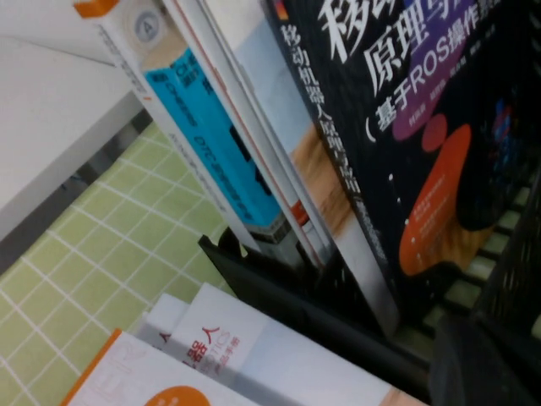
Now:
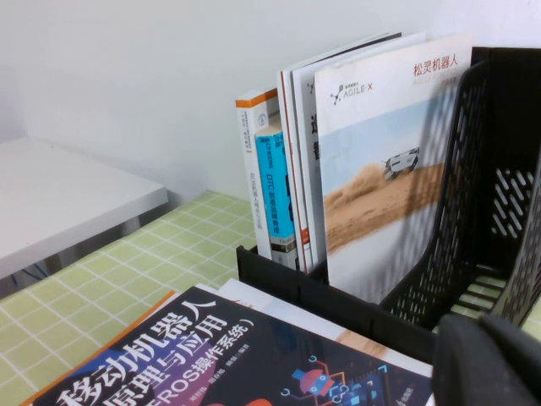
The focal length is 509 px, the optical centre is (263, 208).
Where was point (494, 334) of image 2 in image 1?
on the gripper
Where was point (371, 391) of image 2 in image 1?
out of view
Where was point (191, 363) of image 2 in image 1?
out of view
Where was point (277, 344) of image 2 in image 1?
out of view
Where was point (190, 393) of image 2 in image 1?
out of view
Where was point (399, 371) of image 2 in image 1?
out of view
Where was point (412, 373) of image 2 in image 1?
out of view
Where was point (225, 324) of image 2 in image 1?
out of view
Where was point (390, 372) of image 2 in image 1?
out of view
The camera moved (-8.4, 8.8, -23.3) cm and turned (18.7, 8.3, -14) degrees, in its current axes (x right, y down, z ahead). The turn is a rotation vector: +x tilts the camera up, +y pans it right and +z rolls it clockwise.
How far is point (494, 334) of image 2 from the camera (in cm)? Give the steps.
Same point in image 1: it moves with the camera, so can't triangulate
Estimated depth ≈ 10.0 cm
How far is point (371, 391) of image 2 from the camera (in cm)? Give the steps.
Same point in image 1: out of view, so can't triangulate
Estimated depth ≈ 37.1 cm
